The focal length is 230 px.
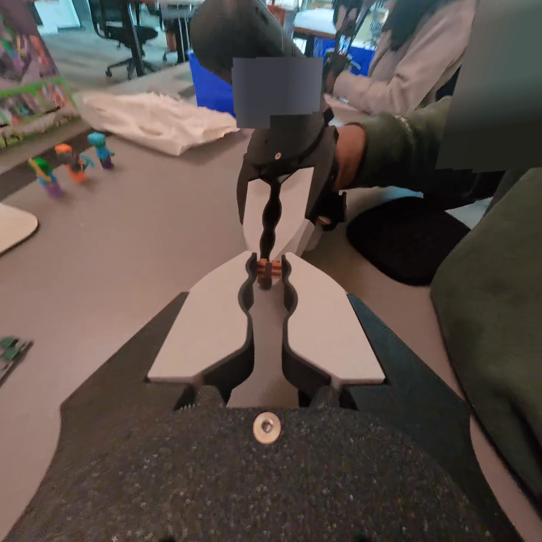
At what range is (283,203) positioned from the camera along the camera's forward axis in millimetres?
179

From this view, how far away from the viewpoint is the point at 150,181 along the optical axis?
335 mm

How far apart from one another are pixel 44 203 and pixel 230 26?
0.998ft

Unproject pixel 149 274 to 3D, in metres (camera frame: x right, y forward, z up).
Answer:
(-0.124, 0.232, -0.004)

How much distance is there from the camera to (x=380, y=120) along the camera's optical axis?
0.831 ft

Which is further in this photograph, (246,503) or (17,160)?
(17,160)

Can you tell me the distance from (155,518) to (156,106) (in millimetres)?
505

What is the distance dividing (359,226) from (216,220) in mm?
189

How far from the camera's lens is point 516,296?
176 mm

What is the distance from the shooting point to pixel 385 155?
258 mm

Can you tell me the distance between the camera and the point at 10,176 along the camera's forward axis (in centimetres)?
30.2

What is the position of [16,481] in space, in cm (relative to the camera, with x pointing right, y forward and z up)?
(-14.6, 13.1, -12.1)

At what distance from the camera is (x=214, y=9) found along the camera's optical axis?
0.120m

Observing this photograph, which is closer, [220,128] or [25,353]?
[25,353]

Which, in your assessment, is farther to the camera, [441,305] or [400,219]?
[400,219]

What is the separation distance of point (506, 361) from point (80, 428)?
247mm

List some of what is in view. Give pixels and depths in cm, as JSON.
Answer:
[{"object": "white bag", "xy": [158, 117], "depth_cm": 39.2}, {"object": "set box", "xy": [29, 96], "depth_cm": 35.8}]

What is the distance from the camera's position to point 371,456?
0.045 metres
